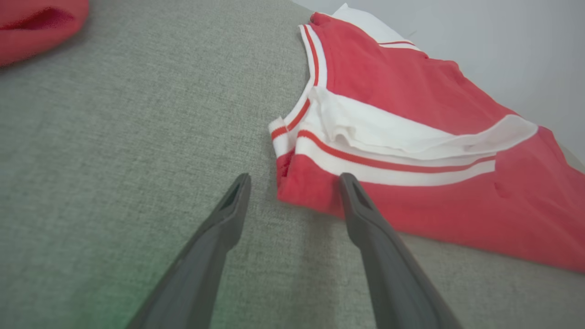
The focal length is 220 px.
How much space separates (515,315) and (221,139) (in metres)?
0.209

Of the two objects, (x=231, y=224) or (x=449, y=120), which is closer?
(x=231, y=224)

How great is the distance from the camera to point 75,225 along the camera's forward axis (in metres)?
0.076

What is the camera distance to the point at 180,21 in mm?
149

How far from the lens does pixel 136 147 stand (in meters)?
0.095

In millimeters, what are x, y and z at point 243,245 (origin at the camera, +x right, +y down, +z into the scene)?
(-22, 31, 93)

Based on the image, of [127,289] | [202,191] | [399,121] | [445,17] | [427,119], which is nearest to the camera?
[127,289]

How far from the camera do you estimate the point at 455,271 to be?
0.128 m

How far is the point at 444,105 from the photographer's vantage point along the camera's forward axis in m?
0.225

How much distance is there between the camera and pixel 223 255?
75 millimetres

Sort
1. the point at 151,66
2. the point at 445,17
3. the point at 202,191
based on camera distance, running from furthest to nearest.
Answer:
the point at 445,17
the point at 151,66
the point at 202,191

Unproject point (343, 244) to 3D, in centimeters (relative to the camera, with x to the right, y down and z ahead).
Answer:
(2.4, 3.5, 10.9)

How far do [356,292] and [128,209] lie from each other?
0.105 m

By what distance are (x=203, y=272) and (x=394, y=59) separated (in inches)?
10.77

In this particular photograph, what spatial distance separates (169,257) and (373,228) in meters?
0.077

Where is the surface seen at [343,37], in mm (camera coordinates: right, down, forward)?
(48, -137, 215)

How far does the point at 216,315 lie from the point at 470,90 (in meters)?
0.349

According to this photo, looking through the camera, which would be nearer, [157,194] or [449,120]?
[157,194]

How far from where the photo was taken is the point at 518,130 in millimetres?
127

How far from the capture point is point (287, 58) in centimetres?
17.1

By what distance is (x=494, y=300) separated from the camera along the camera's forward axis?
0.129 metres

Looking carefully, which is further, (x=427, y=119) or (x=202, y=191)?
(x=427, y=119)

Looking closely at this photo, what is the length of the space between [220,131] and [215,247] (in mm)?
66
